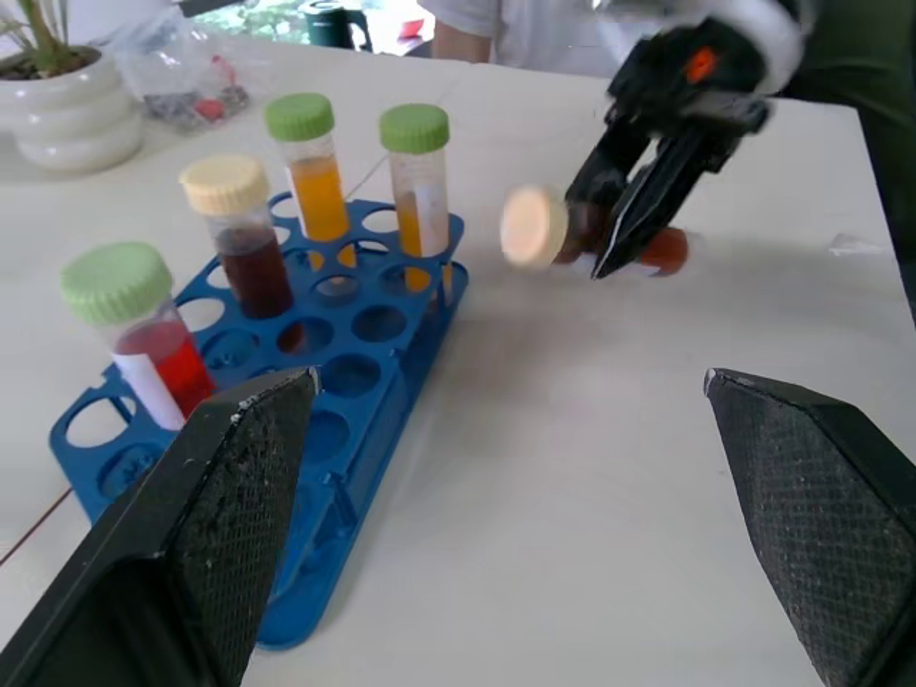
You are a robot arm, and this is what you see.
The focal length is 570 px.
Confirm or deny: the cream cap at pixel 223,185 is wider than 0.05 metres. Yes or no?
no
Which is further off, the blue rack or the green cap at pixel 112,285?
blue rack
